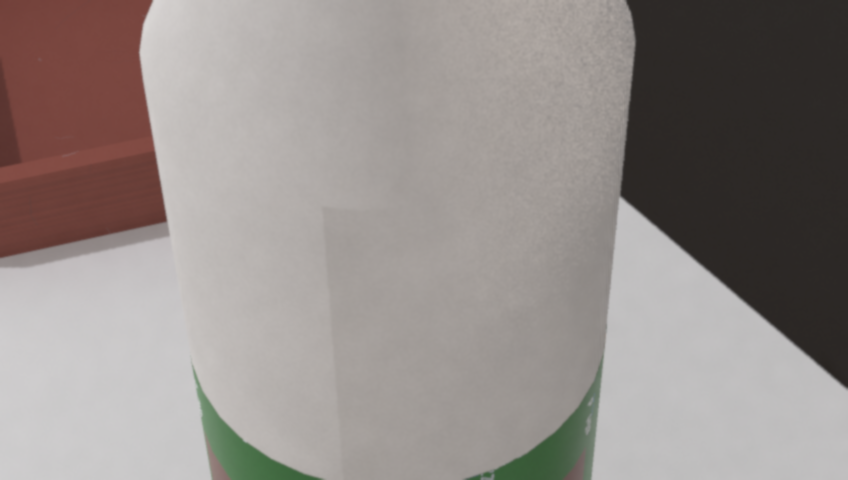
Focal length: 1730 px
Prompt: Range to the spot at (x=210, y=408) (cm)? Tell me briefly.
Response: 35.1 cm from the camera.

Prompt: What's the extra depth of the spot at (x=147, y=168) beyond the spot at (x=230, y=232) (cm)? Tell me briefly.
Response: Something like 28.4 cm.

Prompt: Are the camera and the spot at (x=500, y=71) separated by more than 10 cm? Answer yes or no.
Response: Yes.

Prompt: How far does the camera sit from the spot at (x=308, y=297) (cm)? Tell me briefly.
Response: The spot at (x=308, y=297) sits about 29.7 cm away.

Prompt: What's the camera's distance to the spot at (x=187, y=409) (cm)? Tell me briefly.
Response: About 54.4 cm.

